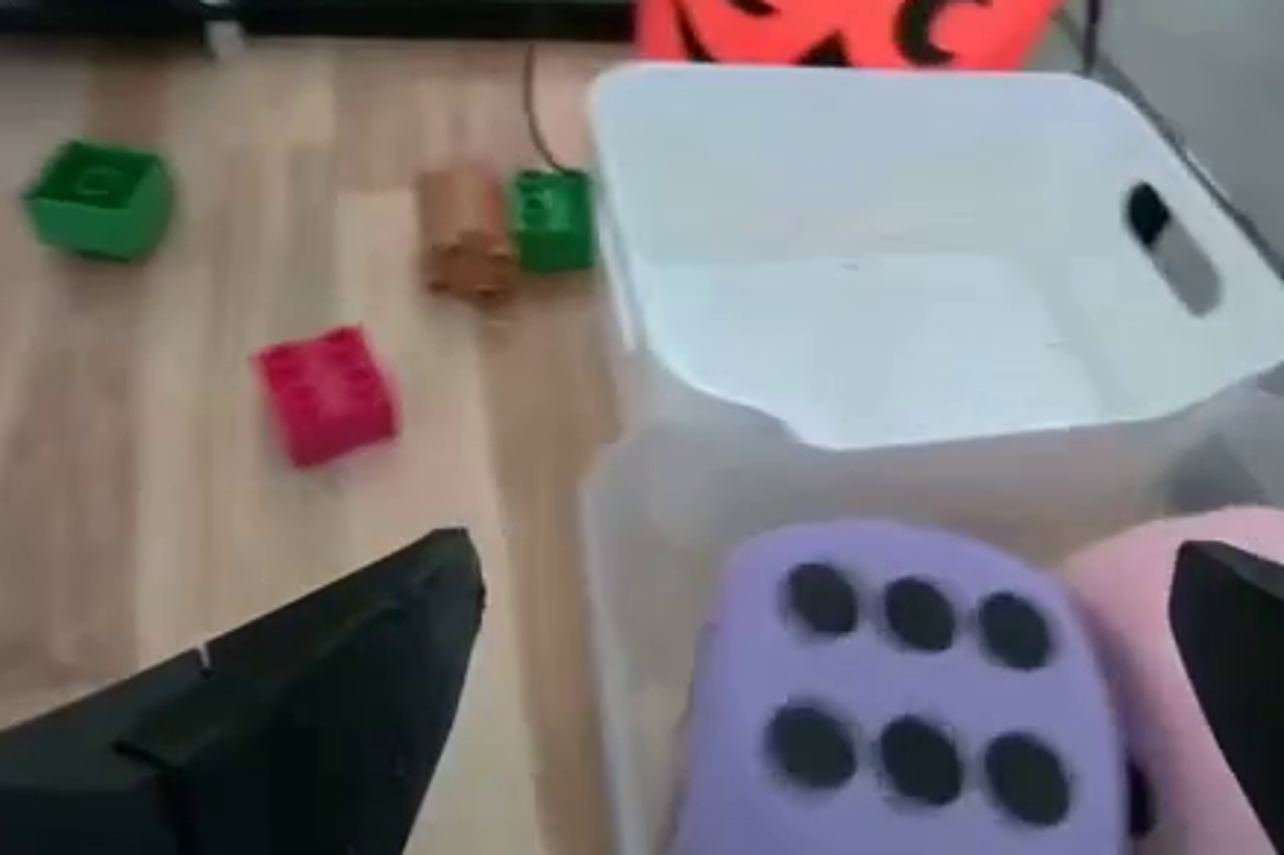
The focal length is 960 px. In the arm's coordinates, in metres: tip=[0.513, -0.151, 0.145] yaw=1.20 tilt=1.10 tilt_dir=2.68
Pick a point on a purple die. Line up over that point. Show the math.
Purple die: pixel (903, 736)
Where the gripper would land: (730, 803)
Offset right in the image ~ 0.030 m
Offset up in the image ~ 0.012 m
Image right, in the arm's axes = (cos(yaw), sin(yaw)) = (cos(1.20), sin(1.20)) = (0.362, 0.932)
Image up, in the arm's axes = (-sin(yaw), cos(yaw)) = (-0.932, 0.362)
Move = offset right * image right + offset up * image up = 0.030 * (0.362, 0.932) + 0.012 * (-0.932, 0.362) = (0.000, 0.032) m
New position = tip + move = (0.513, -0.151) + (0.000, 0.032) = (0.513, -0.119) m
Distance to move = sqrt(0.000**2 + 0.032**2) = 0.032 m
Lined up before moving (within 0.02 m)? 0.032 >= 0.02, so no
